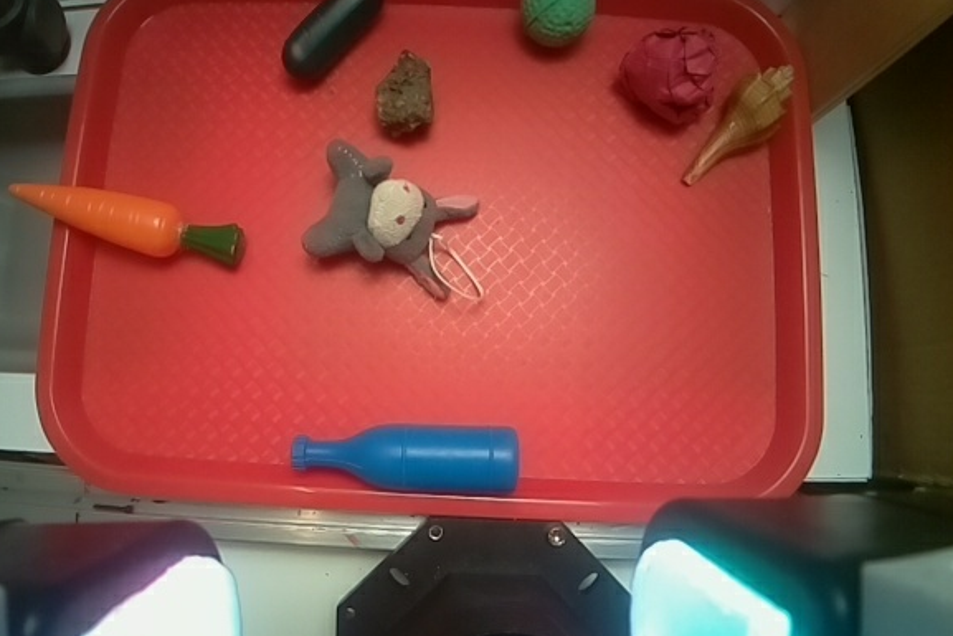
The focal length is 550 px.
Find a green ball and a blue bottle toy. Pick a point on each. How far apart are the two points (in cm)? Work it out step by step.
Green ball: pixel (557, 5), depth ≈ 27.6 cm
Blue bottle toy: pixel (410, 455), depth ≈ 25.8 cm
Difference in the image plane ≈ 24.2 cm
Depth difference = 27.6 - 25.8 = 1.8 cm
Distance = sqrt(difference in the image plane^2 + depth difference^2) = sqrt(24.2^2 + 1.8^2) = 24.3 cm
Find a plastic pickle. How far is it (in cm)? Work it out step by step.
Position in the image: (334, 28)
Edges: (315, 8), (352, 45)
Apparent size = sqrt((352 - 315)^2 + (45 - 8)^2) = 52 px
Real size ≈ 2.8 cm
Distance = focal length * real size / apparent size = 550 * 2.8 / 52 = 29.6 cm
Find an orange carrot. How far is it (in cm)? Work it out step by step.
Position in the image: (124, 222)
Edges: (119, 246), (134, 195)
Apparent size = sqrt((134 - 119)^2 + (246 - 195)^2) = 53 px
Real size ≈ 2.8 cm
Distance = focal length * real size / apparent size = 550 * 2.8 / 53 = 29.1 cm
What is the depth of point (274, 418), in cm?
29.0
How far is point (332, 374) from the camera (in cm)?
29.1
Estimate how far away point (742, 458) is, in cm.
28.2
